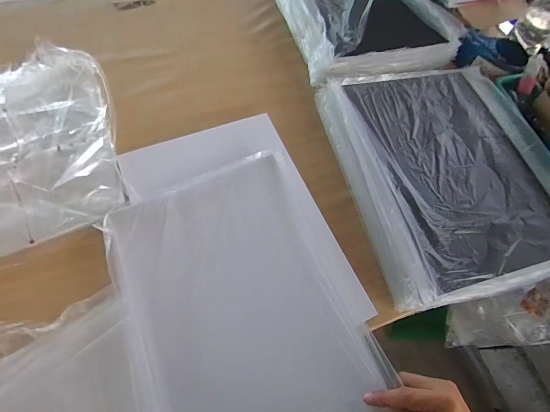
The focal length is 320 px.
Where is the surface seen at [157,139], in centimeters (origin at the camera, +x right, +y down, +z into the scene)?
(-20.7, -12.0, 59.9)

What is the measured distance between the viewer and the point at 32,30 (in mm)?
704

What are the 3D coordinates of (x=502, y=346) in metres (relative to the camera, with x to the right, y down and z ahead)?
(0.807, 0.500, 1.069)

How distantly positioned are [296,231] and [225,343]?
0.547ft

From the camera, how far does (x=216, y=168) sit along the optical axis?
1.645 ft

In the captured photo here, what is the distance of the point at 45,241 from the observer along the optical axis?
1.580ft

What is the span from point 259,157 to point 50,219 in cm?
31.0

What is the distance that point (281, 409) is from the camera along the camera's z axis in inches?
14.09

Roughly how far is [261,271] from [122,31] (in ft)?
1.994

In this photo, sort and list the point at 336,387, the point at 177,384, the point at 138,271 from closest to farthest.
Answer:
the point at 336,387 → the point at 177,384 → the point at 138,271

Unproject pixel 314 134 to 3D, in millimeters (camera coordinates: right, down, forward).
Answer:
(73, -128, 575)

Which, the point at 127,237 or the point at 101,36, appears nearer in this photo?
the point at 127,237

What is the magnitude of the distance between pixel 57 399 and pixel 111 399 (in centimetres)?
6.1

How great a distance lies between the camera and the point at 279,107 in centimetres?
61.0

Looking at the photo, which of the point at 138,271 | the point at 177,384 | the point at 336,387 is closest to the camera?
the point at 336,387

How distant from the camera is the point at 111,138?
1.766ft

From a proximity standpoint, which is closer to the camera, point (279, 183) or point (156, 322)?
point (156, 322)

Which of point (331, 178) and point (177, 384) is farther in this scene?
point (331, 178)

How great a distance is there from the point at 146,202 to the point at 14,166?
21.2 centimetres

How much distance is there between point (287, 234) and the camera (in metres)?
0.440

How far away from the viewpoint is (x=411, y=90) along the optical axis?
574mm

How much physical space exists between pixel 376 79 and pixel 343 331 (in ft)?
1.461

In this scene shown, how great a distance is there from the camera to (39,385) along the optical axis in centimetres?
39.9
